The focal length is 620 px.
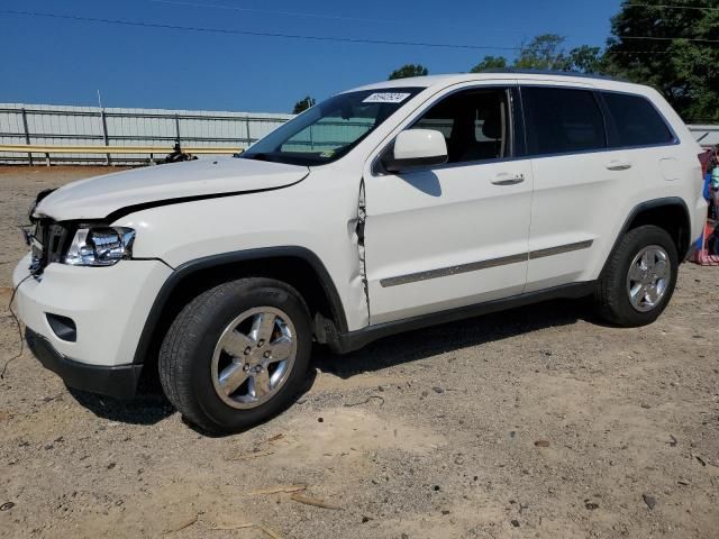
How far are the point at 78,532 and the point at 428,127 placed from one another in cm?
286

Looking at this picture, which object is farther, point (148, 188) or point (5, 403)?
point (5, 403)

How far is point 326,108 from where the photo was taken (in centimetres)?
434

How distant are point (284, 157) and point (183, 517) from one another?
208 cm

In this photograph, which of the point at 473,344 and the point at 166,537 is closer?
the point at 166,537

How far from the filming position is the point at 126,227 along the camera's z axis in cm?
273

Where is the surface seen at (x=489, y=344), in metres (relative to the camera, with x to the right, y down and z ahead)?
(0.95, 0.55, 4.52)

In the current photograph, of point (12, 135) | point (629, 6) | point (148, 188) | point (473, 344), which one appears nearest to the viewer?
point (148, 188)

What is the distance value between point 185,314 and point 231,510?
2.97 ft

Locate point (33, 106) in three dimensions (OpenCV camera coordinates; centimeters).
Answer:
(-1215, -609, 2306)

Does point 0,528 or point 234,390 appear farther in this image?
point 234,390

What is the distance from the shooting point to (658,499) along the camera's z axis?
8.73ft

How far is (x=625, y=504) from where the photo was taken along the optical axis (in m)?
2.62

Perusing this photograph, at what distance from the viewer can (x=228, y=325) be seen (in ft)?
9.75

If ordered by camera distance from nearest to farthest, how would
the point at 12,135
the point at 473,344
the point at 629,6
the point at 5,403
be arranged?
the point at 5,403 → the point at 473,344 → the point at 12,135 → the point at 629,6

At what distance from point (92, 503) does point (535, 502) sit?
1.89 meters

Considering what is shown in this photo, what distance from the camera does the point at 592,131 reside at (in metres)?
4.36

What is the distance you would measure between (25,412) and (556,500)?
2.81 metres

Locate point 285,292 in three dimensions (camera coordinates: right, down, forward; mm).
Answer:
(-377, 118, 3170)

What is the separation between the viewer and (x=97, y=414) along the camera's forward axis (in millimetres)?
3422

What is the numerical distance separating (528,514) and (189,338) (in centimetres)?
167

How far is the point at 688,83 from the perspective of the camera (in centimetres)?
4028

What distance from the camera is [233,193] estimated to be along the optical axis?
118 inches
